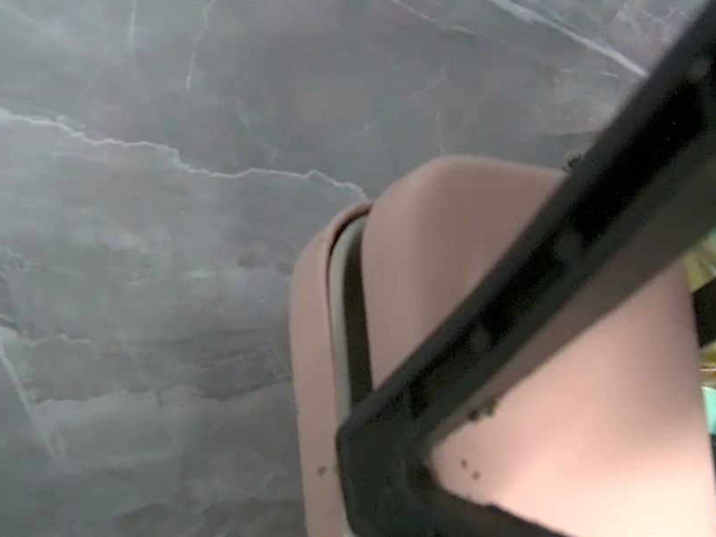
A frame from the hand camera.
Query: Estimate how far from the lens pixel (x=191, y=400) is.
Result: Approximately 5.6 inches.
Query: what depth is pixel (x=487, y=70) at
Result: Approximately 8.3 inches.
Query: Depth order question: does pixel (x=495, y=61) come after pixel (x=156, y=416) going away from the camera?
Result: Yes.
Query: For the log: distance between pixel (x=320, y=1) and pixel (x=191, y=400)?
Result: Approximately 4.9 inches.
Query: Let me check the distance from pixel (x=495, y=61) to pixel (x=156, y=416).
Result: Approximately 6.1 inches.
